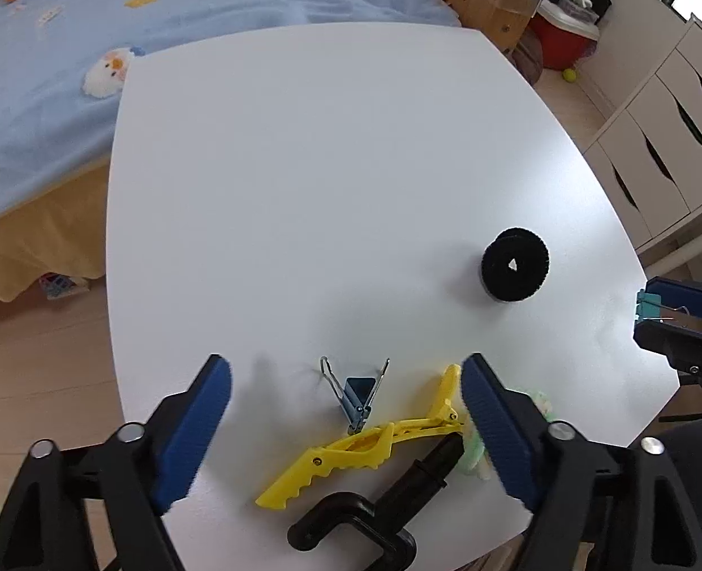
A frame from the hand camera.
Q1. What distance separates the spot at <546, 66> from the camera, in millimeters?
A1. I'd estimate 1099 millimeters.

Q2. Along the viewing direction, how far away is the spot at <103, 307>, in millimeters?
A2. Close to 587 millimeters.

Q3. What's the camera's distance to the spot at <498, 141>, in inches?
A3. The camera is 8.4 inches from the spot at <498, 141>.

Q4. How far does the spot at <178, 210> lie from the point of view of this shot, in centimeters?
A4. Estimated at 16.3 centimeters.

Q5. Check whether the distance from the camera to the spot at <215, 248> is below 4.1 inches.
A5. Nope.

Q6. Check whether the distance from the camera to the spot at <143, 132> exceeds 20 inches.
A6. Nope.

